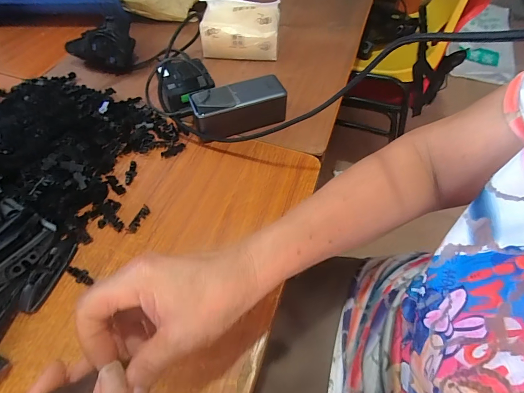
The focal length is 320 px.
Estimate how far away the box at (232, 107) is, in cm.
45.7
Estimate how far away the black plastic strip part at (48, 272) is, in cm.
32.6
